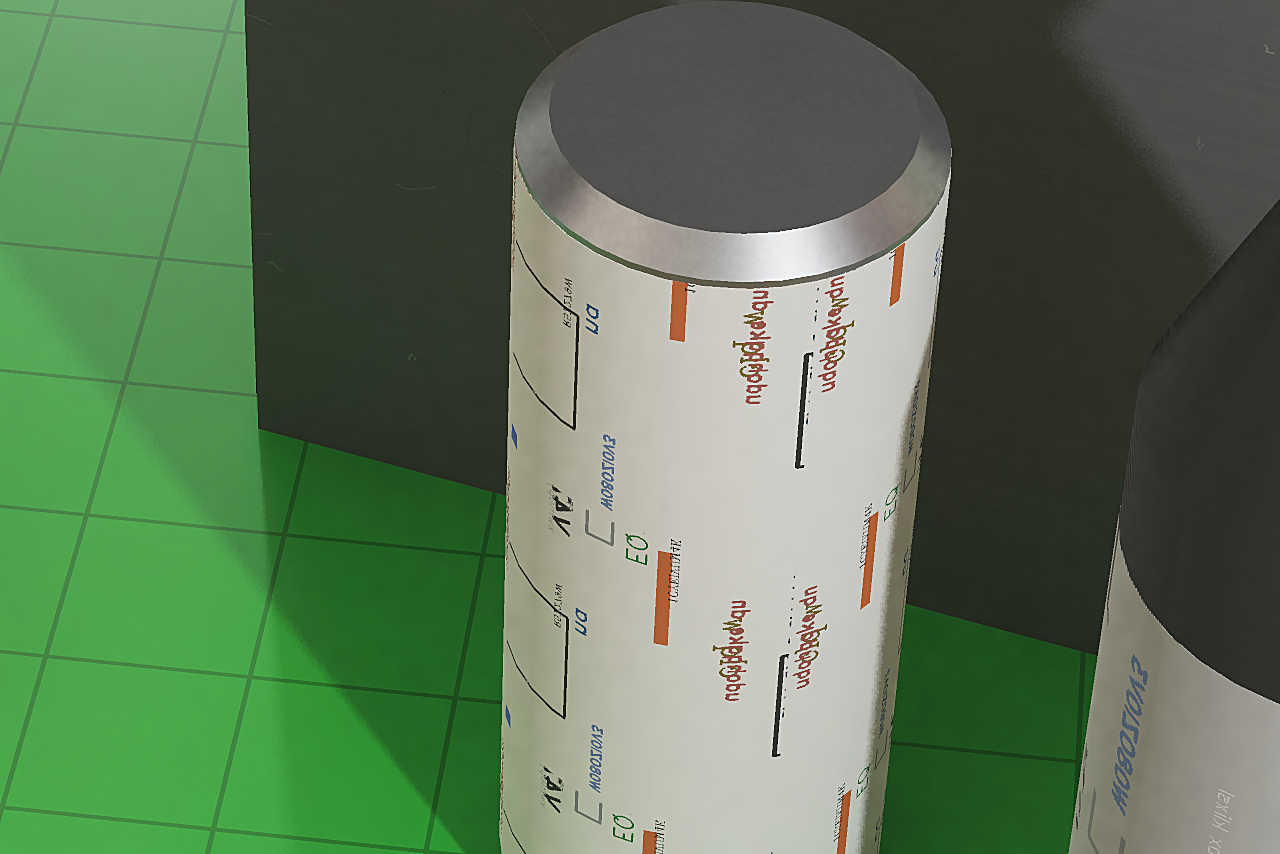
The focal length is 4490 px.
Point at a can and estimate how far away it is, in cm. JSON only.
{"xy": [714, 432], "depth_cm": 54.1}
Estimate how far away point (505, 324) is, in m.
0.662
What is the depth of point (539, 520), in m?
0.567
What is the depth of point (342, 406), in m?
0.685
